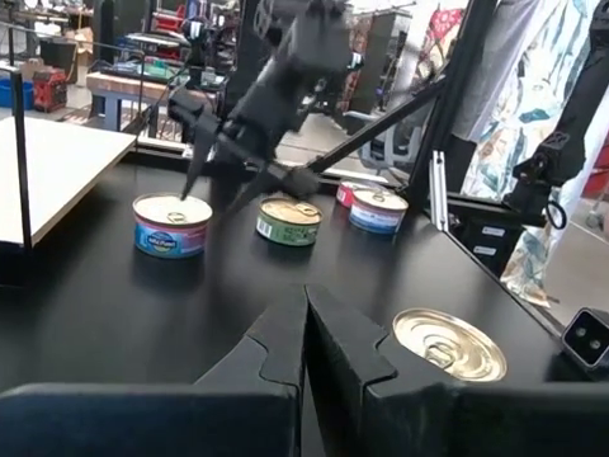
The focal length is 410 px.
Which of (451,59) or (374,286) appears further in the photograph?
(451,59)

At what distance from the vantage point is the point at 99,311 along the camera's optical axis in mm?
328

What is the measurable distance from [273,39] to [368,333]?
0.420 metres

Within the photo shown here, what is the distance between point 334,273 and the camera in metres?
0.481

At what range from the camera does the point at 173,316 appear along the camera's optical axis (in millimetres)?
344

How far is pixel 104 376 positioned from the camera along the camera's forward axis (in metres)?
0.270

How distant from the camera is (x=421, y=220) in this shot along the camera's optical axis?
28.73 inches

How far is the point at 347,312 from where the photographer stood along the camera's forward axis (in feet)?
0.281

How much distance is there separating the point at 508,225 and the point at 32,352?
84.6 centimetres

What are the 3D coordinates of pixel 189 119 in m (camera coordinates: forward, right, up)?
(0.402, -0.115, 0.108)

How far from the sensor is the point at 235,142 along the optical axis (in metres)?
0.420

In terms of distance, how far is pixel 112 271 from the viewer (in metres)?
0.386

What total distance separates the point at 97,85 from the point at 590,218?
4236 millimetres

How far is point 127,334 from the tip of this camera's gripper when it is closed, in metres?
0.255

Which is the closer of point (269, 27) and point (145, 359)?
point (145, 359)

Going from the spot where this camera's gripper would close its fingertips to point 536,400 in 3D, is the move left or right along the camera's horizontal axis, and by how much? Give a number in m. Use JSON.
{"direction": "right", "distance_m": 0.019}

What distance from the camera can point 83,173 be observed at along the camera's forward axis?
0.480m

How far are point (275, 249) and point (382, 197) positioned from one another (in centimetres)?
23.7

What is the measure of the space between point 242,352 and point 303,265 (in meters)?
0.414

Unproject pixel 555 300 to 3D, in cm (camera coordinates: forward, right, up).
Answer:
(253.4, 147.4, -42.5)

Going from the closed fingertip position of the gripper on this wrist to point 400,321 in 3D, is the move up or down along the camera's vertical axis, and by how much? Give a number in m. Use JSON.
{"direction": "down", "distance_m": 0.055}

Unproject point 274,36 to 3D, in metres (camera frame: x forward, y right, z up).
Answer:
(0.432, -0.032, 0.202)

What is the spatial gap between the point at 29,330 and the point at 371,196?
19.37 inches

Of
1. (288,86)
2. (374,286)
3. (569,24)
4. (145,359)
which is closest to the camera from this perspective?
(145,359)

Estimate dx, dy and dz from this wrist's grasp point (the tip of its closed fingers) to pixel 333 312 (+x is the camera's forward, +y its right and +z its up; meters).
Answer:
(-0.024, 0.005, 0.003)

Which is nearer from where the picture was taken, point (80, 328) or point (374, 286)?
point (80, 328)

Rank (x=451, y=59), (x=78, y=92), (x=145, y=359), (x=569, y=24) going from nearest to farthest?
(x=145, y=359), (x=451, y=59), (x=569, y=24), (x=78, y=92)
